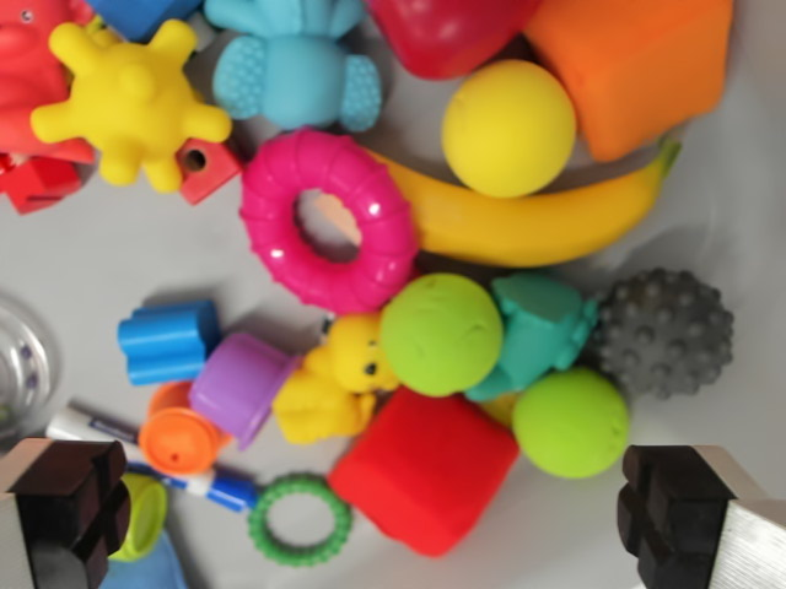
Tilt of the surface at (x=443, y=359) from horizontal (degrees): 3
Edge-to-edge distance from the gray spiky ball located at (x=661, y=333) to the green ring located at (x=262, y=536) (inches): 6.8
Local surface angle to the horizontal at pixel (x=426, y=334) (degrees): 25
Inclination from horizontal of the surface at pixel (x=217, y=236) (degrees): 0
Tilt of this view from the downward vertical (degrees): 17
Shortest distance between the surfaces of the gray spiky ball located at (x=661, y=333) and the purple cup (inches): 6.0
